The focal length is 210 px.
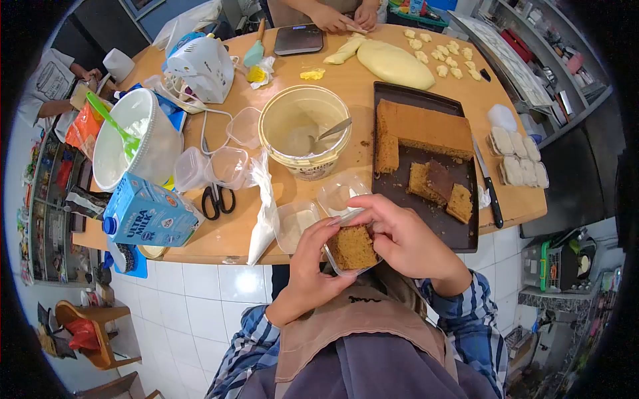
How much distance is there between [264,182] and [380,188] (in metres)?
0.206

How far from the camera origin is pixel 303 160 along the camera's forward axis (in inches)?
10.50

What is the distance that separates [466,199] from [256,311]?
45.4 centimetres

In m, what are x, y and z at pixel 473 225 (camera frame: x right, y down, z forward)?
(0.317, 0.052, 0.332)

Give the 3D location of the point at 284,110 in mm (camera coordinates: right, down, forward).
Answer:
(-57, -146, 304)

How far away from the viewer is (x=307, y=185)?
37.9 cm

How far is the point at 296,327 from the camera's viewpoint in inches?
9.74

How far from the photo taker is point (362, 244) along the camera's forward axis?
0.791 ft

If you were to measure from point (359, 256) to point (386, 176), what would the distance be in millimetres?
186

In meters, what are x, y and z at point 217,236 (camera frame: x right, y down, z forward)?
(-0.203, 0.070, 0.366)

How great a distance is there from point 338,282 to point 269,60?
0.513m

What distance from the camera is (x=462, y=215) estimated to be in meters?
0.329

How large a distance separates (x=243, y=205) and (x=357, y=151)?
0.244 m

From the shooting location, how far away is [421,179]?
0.350 m

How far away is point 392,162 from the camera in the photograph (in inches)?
13.24

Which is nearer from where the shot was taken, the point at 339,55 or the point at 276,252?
the point at 276,252

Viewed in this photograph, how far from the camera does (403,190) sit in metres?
0.363

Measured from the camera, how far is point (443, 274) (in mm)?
180

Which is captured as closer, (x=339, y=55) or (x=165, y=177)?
(x=165, y=177)

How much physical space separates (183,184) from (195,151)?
6.7cm
